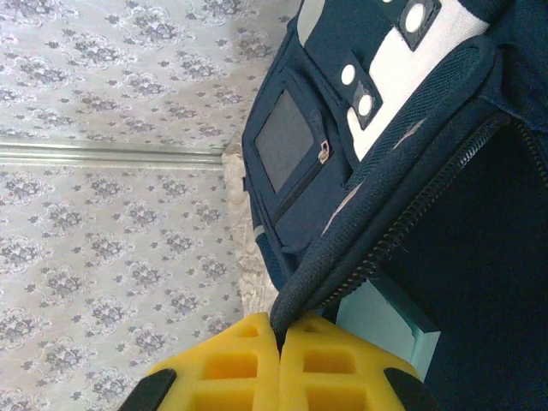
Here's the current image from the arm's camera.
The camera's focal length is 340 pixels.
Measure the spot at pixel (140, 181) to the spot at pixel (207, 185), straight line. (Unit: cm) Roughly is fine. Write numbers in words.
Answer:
Thirteen centimetres
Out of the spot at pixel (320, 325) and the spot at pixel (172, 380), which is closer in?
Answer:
The spot at pixel (172, 380)
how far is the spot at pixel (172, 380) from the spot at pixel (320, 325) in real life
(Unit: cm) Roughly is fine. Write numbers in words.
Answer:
Four centimetres
